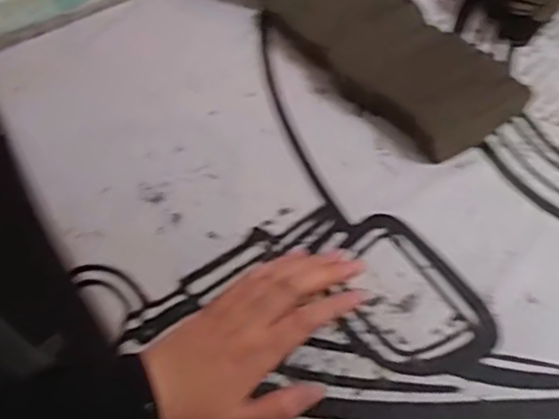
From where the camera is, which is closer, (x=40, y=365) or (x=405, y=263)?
(x=405, y=263)

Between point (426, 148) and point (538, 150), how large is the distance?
9.2 centimetres

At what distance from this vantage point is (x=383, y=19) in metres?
0.562

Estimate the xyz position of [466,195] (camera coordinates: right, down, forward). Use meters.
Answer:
(0.145, -0.011, 0.488)

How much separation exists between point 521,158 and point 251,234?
0.731 feet

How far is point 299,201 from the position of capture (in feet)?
1.653

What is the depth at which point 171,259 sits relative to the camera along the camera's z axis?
19.21 inches

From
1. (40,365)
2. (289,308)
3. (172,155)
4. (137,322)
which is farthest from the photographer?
(40,365)

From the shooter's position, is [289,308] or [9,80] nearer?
[289,308]

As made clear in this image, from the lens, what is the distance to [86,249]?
0.499m

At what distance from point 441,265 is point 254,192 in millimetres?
157

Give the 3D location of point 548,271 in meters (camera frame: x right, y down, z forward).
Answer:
(0.193, 0.045, 0.448)

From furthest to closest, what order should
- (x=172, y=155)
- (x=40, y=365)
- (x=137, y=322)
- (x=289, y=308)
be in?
(x=40, y=365) → (x=172, y=155) → (x=137, y=322) → (x=289, y=308)

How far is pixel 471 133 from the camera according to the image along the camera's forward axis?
1.683 ft

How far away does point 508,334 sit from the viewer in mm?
430

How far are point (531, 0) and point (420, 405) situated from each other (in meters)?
0.358

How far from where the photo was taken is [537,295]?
44.1 cm

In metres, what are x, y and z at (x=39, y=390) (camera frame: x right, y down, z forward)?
(-0.243, 0.184, 0.688)

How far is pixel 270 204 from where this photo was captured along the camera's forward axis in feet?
1.655

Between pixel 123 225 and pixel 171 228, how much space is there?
38 millimetres

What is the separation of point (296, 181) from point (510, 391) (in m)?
0.221

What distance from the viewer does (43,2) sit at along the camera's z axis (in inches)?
25.77

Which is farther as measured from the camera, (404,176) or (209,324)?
(404,176)
